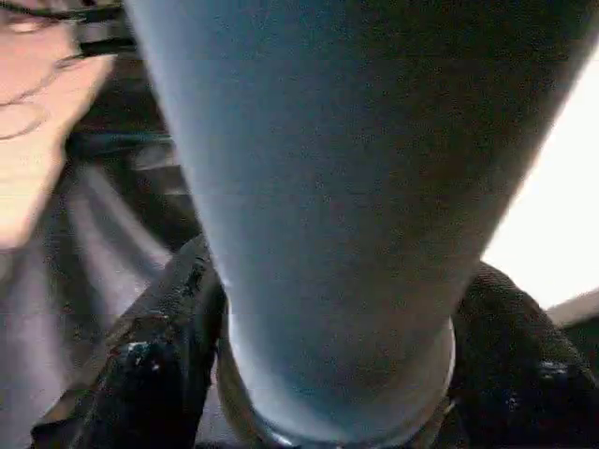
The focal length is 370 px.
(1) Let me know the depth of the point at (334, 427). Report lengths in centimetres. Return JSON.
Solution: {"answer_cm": 8}
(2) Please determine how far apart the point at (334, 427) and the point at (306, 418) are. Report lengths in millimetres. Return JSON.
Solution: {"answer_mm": 6}
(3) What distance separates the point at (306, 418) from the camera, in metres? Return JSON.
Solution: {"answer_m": 0.08}
